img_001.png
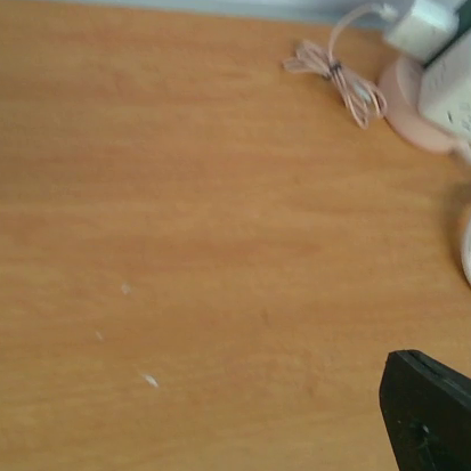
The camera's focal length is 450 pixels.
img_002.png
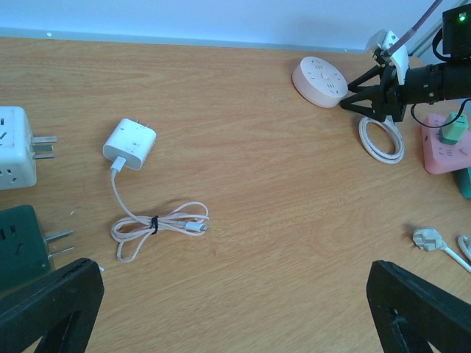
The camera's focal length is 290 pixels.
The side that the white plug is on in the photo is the left.
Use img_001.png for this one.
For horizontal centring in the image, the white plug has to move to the left.
